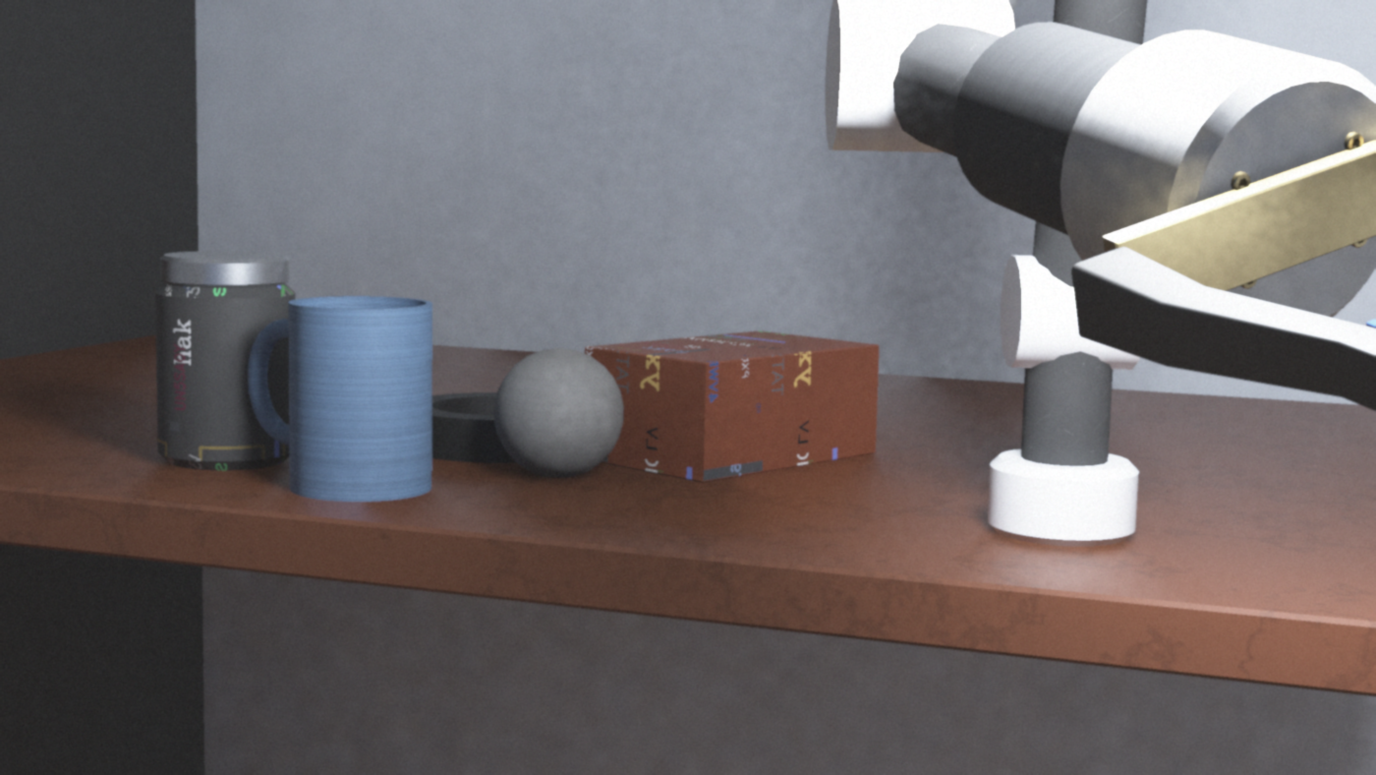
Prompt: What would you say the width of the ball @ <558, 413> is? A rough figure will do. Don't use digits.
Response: Seven centimetres

